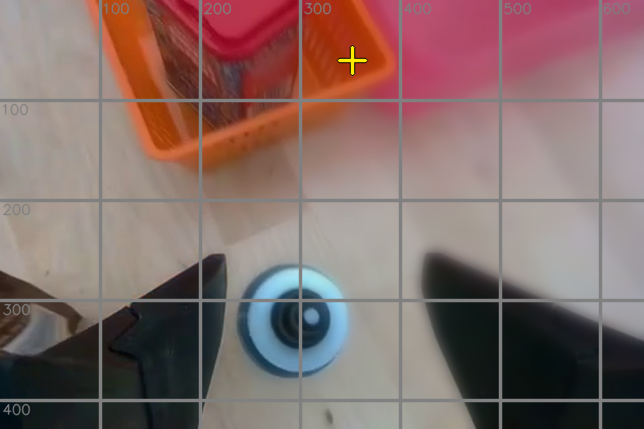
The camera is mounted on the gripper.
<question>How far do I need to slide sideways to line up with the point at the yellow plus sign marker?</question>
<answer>Probably 22 mm right.</answer>
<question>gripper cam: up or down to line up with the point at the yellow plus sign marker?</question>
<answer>Head up to aim at the point at the yellow plus sign marker.</answer>
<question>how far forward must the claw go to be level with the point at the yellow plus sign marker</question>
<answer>Close to 116 mm.</answer>
